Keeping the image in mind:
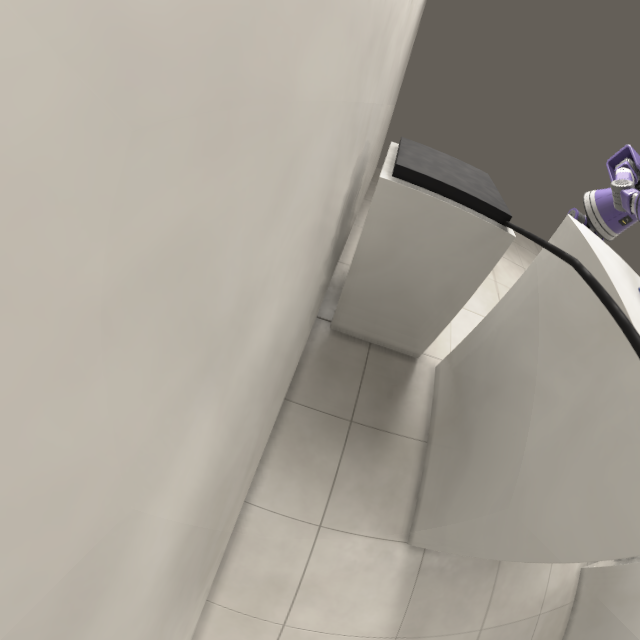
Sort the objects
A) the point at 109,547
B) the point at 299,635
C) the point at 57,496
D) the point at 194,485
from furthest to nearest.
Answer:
the point at 299,635 > the point at 194,485 > the point at 109,547 > the point at 57,496

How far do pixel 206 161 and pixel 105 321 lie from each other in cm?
7.9

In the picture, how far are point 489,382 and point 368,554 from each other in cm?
68.7

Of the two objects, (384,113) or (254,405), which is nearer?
(254,405)

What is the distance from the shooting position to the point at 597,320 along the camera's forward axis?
14.11 inches

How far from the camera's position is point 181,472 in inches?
7.30

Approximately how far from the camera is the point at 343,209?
2.517 feet

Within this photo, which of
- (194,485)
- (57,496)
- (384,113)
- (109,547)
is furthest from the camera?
(384,113)

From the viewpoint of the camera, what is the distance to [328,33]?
0.457 feet

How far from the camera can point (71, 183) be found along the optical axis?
0.046m

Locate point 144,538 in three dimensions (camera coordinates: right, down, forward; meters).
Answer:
(-0.128, 0.159, 0.130)

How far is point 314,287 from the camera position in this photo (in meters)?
0.733

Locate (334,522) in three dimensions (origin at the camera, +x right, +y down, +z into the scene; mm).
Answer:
(48, 665, 748)

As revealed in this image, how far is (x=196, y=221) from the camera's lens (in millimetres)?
116

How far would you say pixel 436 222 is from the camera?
687 millimetres

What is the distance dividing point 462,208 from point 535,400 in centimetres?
51.6

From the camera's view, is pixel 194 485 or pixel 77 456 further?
pixel 194 485

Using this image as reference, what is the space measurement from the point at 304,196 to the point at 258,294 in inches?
4.96

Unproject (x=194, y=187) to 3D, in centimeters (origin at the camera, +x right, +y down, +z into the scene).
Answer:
(-5.4, -5.8, 10.3)

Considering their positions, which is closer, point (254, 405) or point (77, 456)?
point (77, 456)

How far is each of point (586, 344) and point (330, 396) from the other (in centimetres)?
84.6

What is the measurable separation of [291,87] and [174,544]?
41.1 cm

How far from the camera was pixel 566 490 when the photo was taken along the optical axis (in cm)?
29.2
